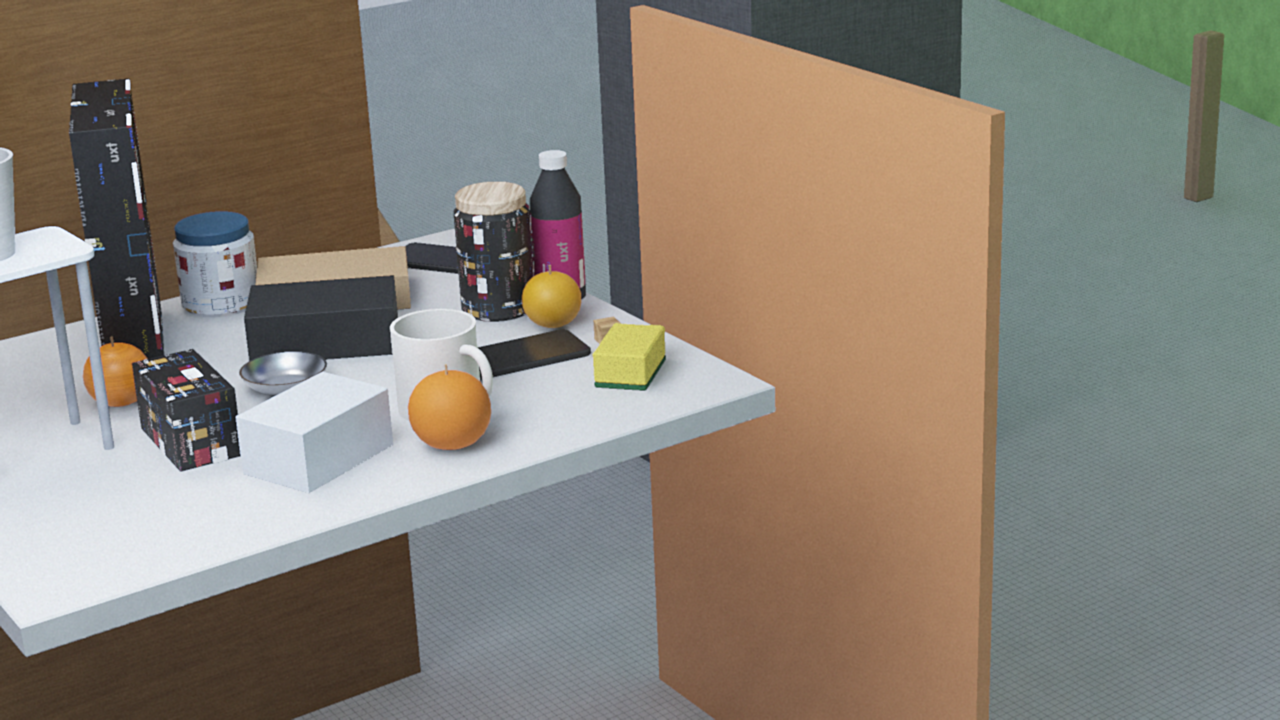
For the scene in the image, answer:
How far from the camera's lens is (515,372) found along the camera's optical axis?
2.178 meters

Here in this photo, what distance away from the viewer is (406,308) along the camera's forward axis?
2.361m

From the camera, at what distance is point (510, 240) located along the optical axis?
7.471 feet

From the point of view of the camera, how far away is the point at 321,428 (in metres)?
1.929

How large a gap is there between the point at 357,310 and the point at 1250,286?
8.927ft

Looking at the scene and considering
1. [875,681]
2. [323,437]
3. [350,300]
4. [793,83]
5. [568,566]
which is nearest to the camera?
[323,437]

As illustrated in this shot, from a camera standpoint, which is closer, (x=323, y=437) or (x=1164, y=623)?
(x=323, y=437)

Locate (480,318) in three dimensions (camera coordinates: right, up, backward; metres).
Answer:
(-0.176, 0.046, -2.311)

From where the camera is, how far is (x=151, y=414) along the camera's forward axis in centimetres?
203.1

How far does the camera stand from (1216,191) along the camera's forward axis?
16.424ft

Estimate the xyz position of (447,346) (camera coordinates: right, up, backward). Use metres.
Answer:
(-0.187, 0.013, -2.036)

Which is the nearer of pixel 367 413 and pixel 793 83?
pixel 367 413

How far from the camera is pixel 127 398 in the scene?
2.116 metres

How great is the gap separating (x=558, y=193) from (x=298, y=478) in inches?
20.85

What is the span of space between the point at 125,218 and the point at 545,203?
0.457 m

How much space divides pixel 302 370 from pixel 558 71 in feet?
13.788

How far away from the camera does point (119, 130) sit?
6.884 ft
